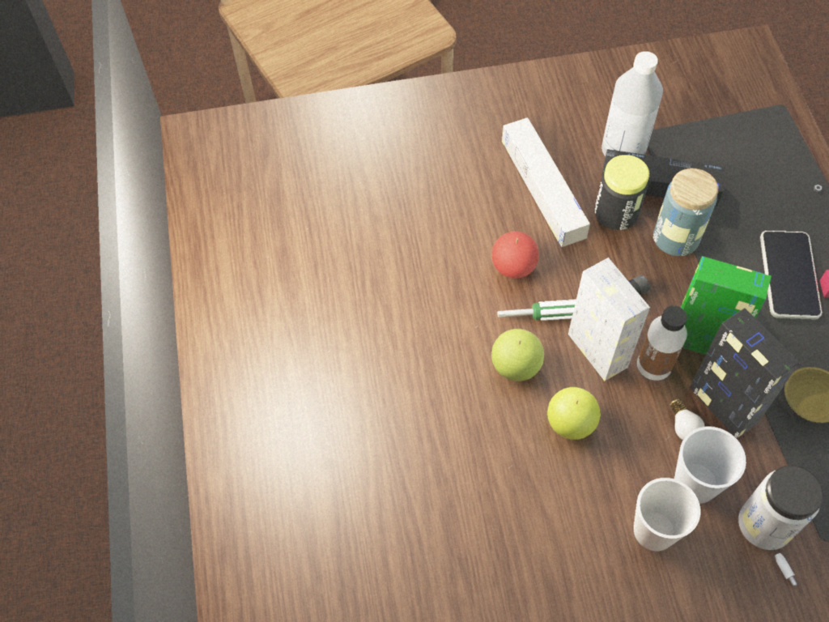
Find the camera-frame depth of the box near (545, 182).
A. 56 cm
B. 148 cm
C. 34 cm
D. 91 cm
B.
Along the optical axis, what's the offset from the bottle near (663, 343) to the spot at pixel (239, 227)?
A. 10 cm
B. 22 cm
B.
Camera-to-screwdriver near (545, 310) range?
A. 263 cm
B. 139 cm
B.
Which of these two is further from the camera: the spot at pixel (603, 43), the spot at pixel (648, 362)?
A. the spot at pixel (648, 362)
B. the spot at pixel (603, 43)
B.
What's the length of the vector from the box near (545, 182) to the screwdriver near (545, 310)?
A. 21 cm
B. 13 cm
A.
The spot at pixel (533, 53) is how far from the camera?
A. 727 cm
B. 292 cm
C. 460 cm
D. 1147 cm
B.
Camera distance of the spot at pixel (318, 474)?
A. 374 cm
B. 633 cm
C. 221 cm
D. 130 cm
D.
